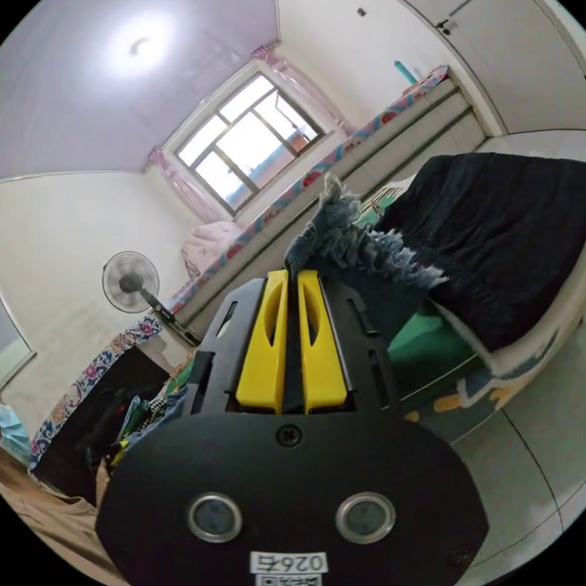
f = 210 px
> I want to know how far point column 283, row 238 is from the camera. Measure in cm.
The depth is 186.4 centimeters.
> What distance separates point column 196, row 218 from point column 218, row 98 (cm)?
About 253.5 centimeters apart.
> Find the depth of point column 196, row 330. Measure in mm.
Looks like 2299 millimeters.
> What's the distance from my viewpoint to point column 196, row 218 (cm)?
Close to 382.9 centimeters.
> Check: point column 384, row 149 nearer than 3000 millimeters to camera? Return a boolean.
true
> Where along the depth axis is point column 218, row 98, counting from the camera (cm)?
The camera is 290.8 centimeters from point column 218, row 98.
